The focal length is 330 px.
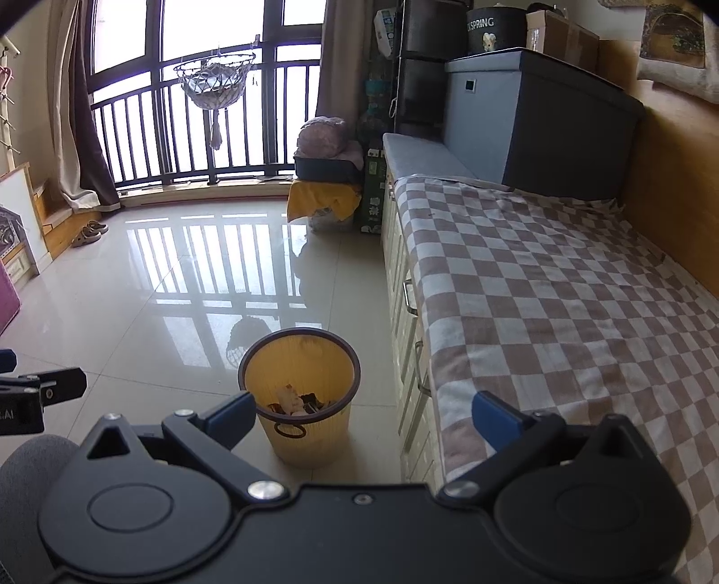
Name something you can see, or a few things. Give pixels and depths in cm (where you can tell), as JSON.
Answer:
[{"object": "wastebasket", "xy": [300, 395]}, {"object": "grey storage box", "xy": [534, 121], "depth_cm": 57.5}, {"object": "brown-and-white checked cloth", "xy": [561, 305], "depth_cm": 37.5}]

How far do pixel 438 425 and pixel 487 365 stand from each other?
0.07 metres

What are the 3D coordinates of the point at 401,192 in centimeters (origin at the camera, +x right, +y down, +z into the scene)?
(6.6, -23.4, 63.0)

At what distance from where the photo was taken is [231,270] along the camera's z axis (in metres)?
1.38

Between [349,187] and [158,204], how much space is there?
1.57 m

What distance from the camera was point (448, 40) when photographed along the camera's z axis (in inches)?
39.16

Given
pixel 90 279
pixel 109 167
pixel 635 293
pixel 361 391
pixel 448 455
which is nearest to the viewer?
pixel 448 455

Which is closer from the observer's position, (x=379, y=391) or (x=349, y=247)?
(x=379, y=391)

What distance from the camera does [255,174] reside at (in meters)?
2.07

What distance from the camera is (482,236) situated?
19.70 inches

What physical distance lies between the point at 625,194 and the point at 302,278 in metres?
1.20

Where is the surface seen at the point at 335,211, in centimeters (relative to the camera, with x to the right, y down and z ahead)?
(-15.4, -47.4, 152.9)

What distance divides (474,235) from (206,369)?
0.86 m

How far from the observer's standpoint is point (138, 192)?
1.99 meters

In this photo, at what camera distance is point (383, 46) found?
1370mm

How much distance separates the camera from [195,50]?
145.8cm

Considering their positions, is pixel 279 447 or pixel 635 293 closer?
pixel 635 293

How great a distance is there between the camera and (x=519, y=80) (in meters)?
0.53
